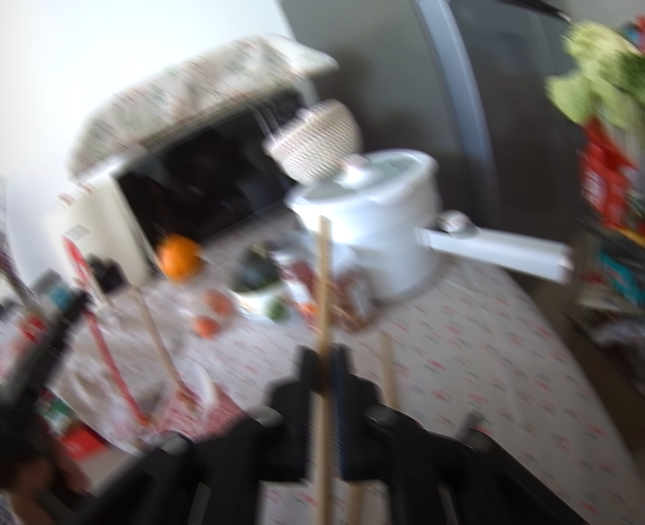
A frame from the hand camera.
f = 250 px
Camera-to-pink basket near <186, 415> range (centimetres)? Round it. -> The camera is 30 centimetres from the pink basket near <186, 415>.
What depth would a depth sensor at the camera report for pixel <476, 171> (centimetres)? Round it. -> It's 54 centimetres away.
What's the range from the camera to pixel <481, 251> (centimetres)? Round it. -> It's about 34 centimetres away.
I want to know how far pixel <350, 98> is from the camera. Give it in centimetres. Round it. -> Roughly 76 centimetres from the viewpoint.
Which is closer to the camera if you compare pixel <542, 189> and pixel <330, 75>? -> The closer one is pixel <542, 189>.
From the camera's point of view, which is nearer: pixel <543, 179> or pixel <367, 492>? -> pixel <367, 492>
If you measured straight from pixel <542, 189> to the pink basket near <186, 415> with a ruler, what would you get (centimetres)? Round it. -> About 88 centimetres.
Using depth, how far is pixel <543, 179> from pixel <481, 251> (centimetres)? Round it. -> I get 51 centimetres.
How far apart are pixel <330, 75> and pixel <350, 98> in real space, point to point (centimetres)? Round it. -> Best guess: 11 centimetres.
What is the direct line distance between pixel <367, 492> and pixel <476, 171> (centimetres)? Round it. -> Around 58 centimetres, point to point.
